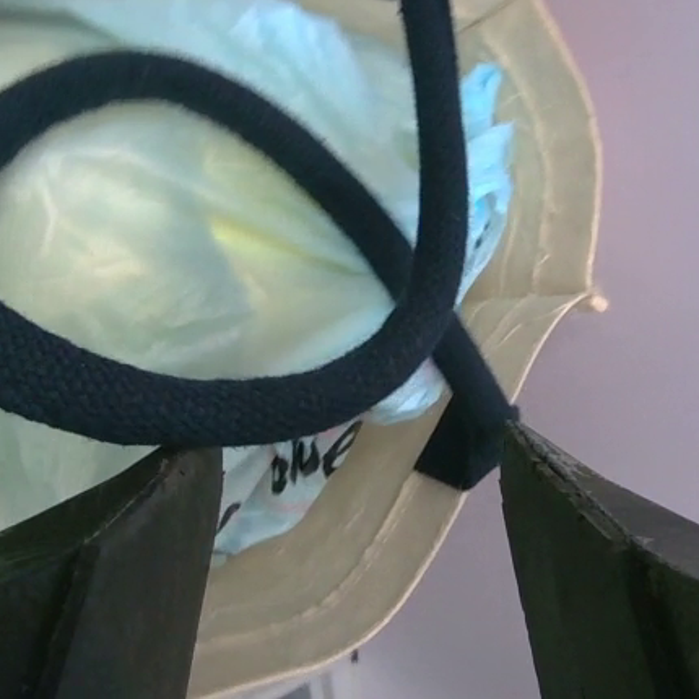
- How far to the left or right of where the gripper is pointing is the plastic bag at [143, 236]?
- left by 5.1 centimeters
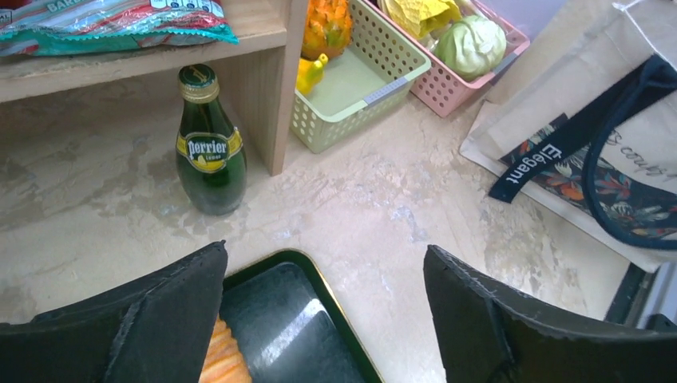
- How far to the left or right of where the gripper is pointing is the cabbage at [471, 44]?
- right by 18.4 centimeters
